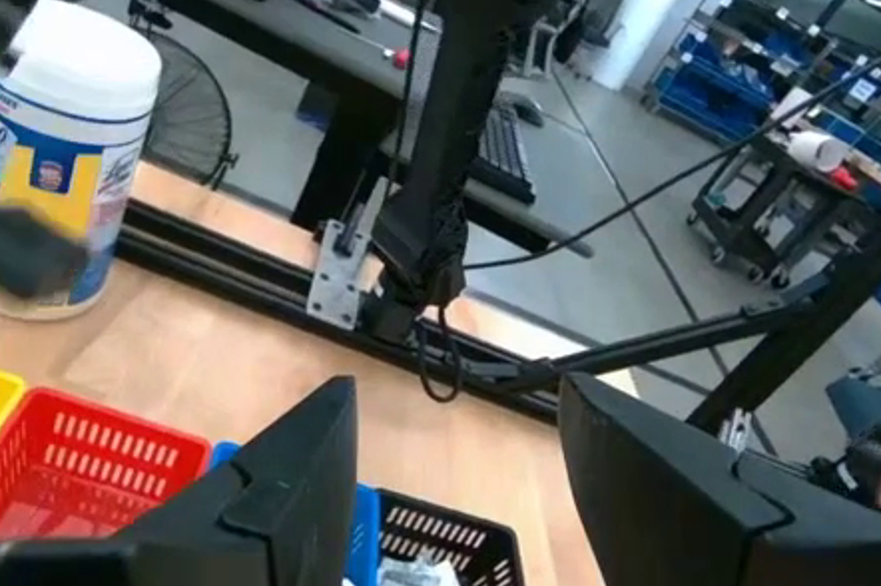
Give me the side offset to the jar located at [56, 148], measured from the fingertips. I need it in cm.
Left 22.4cm.
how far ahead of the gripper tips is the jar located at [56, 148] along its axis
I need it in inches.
12.3in.
